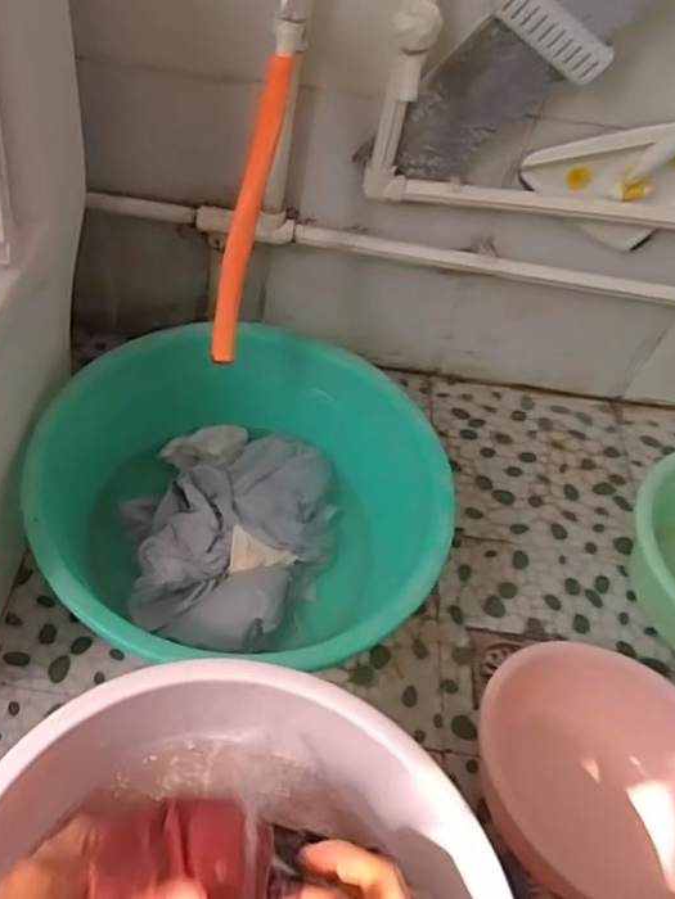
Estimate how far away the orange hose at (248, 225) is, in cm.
78.5
